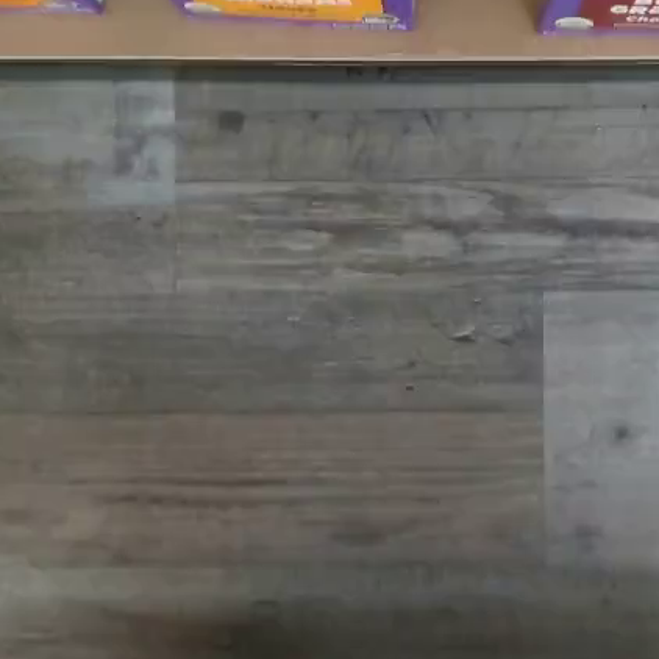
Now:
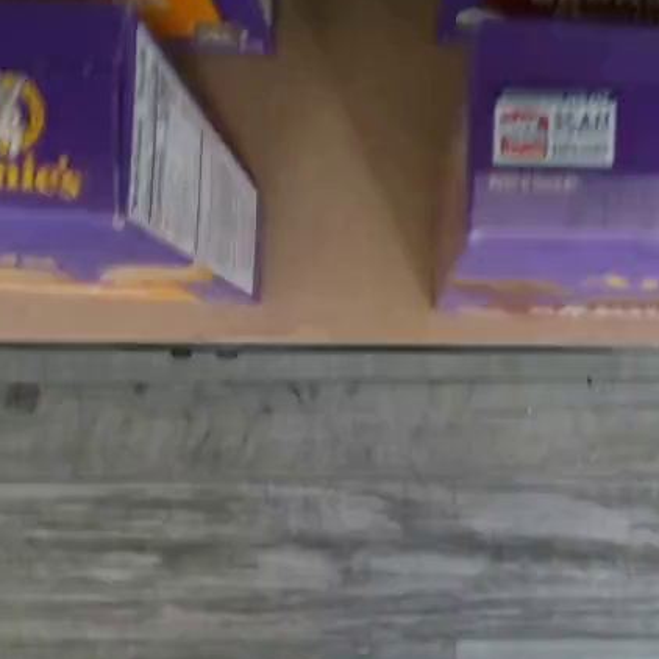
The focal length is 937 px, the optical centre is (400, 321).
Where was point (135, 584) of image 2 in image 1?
[315, 253]
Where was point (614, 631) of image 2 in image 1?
[657, 285]
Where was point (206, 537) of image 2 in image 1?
[364, 221]
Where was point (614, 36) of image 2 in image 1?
out of view
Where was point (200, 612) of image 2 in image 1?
[361, 273]
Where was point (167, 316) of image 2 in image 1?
[349, 38]
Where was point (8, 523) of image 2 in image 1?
[224, 211]
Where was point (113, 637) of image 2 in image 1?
[300, 290]
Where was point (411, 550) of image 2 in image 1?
[511, 230]
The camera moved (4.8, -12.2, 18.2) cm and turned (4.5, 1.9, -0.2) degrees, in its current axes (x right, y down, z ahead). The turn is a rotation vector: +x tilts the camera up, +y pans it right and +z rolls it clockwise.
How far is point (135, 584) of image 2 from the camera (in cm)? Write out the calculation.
Match in image 1: (315, 253)
Lens distortion: small
With the camera's turn undone = (315, 253) rotated by (-4.5, -1.9, 0.2) degrees = (284, 326)
Disparity in y = 326 − 584 = -258 px
Pixels from centre = 326 − 321 = 5 px
Depth = (focal length × move down − pixels from centre × move ahead) ÷ disparity = (937 × (-12.2) − 5 × 18.2) ÷ (-258) = (-11431.4 − 91) ÷ (-258) = -11522.4 ÷ (-258) = 44.7 cm
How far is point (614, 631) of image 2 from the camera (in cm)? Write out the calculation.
Match in image 1: (657, 285)
Lens distortion: small
With the camera's turn undone = (657, 285) rotated by (-4.5, -1.9, 0.2) degrees = (624, 359)
Disparity in y = 359 − 631 = -272 px
Pixels from centre = 359 − 321 = 38 px
Depth = (focal length × move down − pixels from centre × move ahead) ÷ disparity = (937 × (-12.2) − 38 × 18.2) ÷ (-272) = (-11431.4 − 691.6) ÷ (-272) = -12123 ÷ (-272) = 44.6 cm
